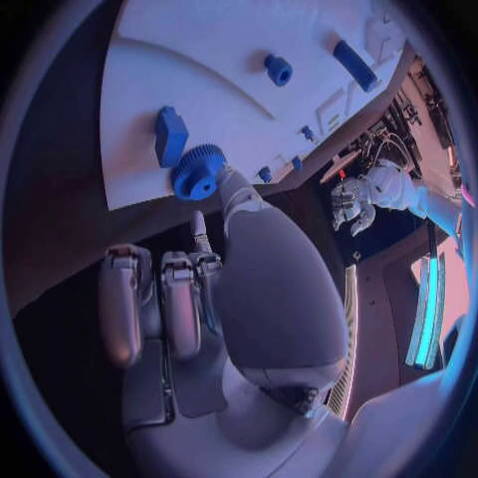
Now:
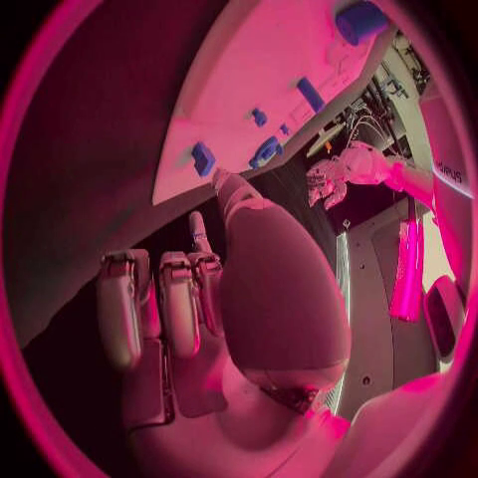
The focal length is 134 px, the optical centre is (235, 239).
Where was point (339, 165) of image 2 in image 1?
[366, 185]
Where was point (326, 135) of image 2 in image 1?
[340, 162]
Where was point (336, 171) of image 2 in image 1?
[363, 192]
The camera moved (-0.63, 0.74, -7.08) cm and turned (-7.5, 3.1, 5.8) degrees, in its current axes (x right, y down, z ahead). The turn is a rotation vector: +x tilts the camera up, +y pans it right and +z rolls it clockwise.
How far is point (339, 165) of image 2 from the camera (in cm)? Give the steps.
Same point in image 1: (366, 185)
Lens distortion: too large to triangulate
Depth by eye ~ 30.8 cm
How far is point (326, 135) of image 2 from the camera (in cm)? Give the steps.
Same point in image 1: (340, 162)
Lens distortion: too large to triangulate
Depth by eye ~ 115.6 cm
